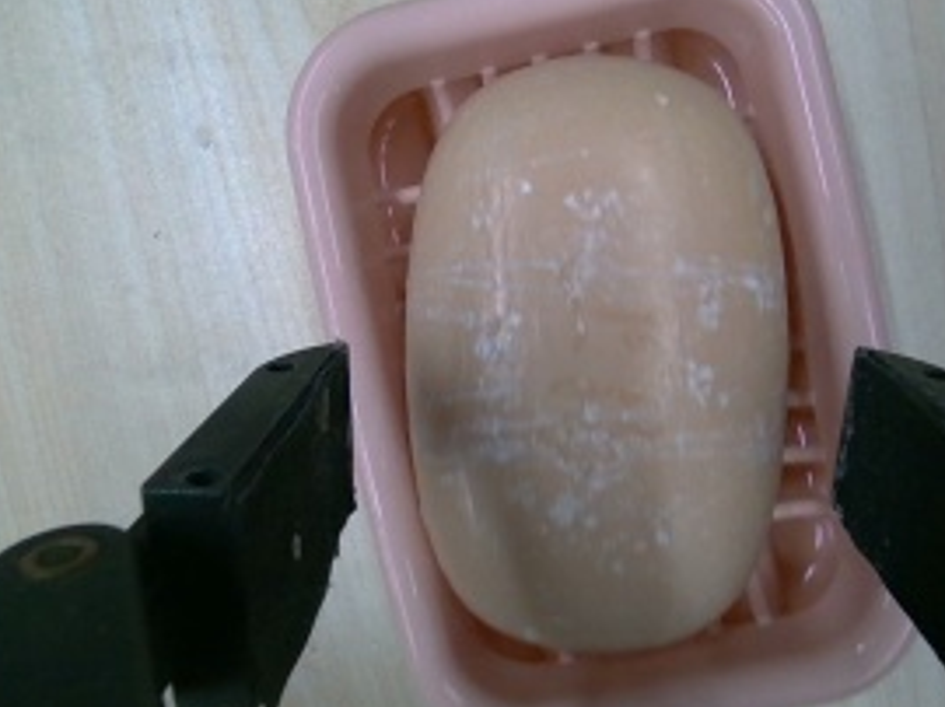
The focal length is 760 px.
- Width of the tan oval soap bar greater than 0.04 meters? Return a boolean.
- True
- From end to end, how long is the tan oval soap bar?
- Roughly 0.088 meters at its longest.
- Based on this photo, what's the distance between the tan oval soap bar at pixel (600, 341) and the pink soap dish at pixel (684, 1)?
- The distance is about 0.055 meters.
